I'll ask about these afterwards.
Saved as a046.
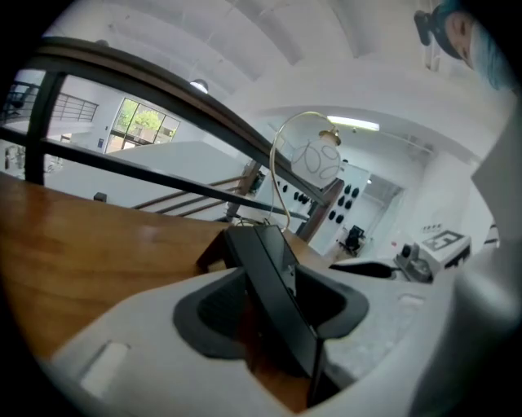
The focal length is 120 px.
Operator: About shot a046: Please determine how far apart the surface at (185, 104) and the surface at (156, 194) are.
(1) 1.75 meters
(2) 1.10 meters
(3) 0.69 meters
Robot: 1
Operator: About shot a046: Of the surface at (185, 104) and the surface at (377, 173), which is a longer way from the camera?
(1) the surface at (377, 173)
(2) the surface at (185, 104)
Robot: 1
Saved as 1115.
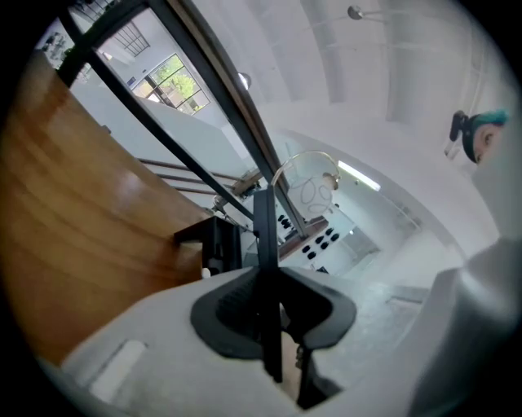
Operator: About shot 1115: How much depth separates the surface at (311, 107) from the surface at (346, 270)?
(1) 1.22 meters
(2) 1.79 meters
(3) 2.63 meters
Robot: 2
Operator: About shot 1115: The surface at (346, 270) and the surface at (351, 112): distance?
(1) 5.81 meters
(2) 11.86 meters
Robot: 1
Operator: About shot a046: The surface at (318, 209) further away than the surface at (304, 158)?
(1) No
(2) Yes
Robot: 2
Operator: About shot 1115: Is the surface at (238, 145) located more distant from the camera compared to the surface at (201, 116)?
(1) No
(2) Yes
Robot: 1
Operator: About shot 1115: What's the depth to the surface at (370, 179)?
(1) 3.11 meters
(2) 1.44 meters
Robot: 2
